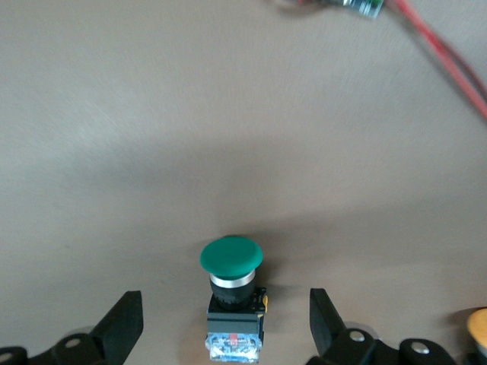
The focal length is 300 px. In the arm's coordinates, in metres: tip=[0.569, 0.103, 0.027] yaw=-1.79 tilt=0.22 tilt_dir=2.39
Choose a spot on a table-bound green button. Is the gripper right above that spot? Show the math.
Table-bound green button: at (231, 259)
Spot straight below the gripper: (230, 286)
Gap right in the image ≈ 0.001 m
Gap up in the image ≈ 0.015 m
Image right, in the arm's axes = (cos(yaw), sin(yaw)) = (cos(-1.79), sin(-1.79)) = (-0.217, -0.976)
Image up, in the arm's axes = (-sin(yaw), cos(yaw)) = (0.976, -0.217)
Move = gap right × image right + gap up × image up = 0.001 × (-0.217, -0.976) + 0.015 × (0.976, -0.217) = (0.014, -0.004) m
Target = tip + move = (0.569, 0.103) + (0.014, -0.004) = (0.583, 0.099) m
Length of the move = √(0.014² + (-0.004)²) = 0.015 m
Lined up (within 0.02 m)? 0.015 < 0.02, so yes
